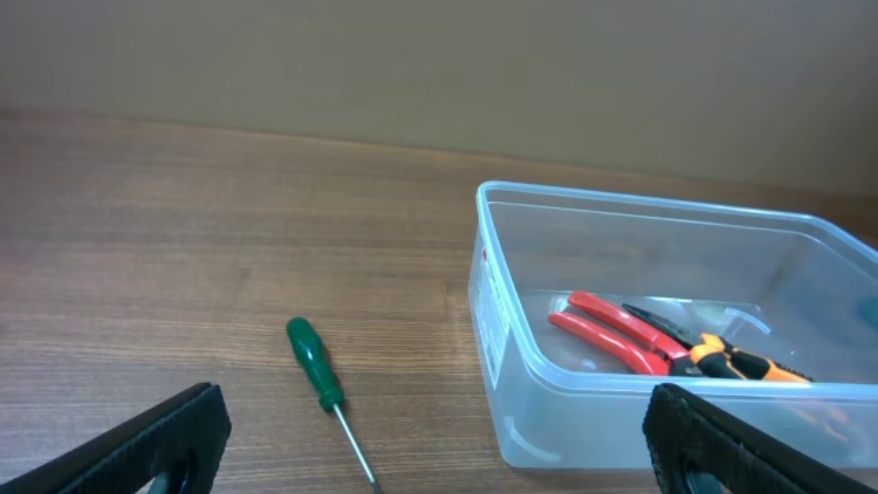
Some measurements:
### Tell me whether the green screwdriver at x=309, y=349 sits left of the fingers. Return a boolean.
true

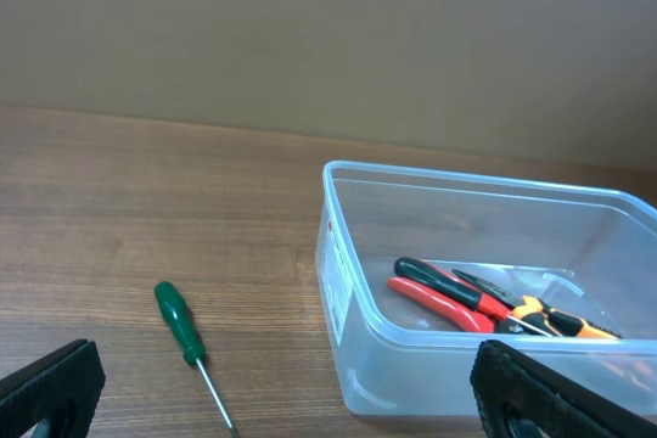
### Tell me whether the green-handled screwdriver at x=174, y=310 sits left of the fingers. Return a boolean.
true

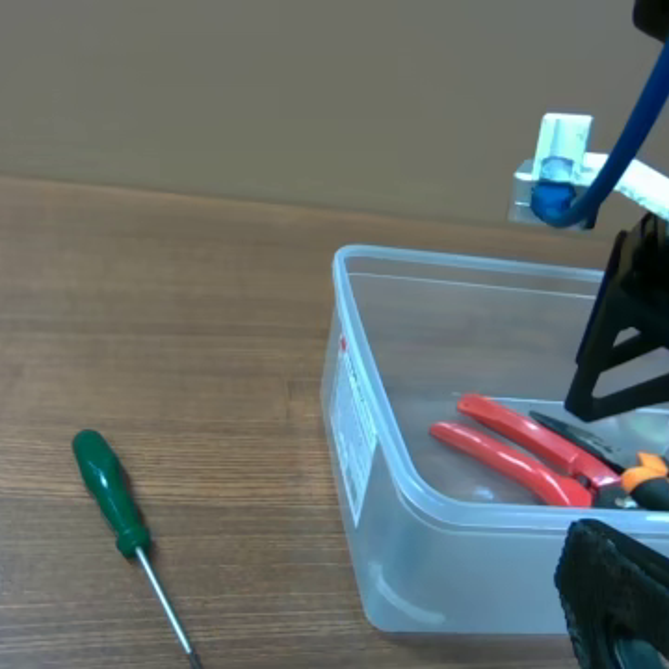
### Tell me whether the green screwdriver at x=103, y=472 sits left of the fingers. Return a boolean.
true

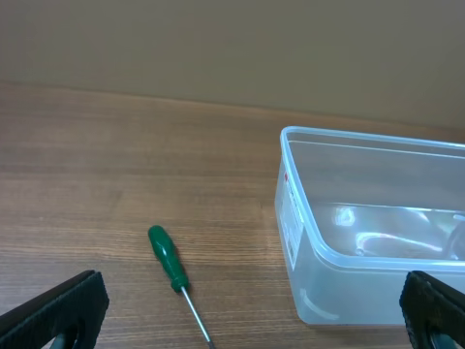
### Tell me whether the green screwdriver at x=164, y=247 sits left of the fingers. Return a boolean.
true

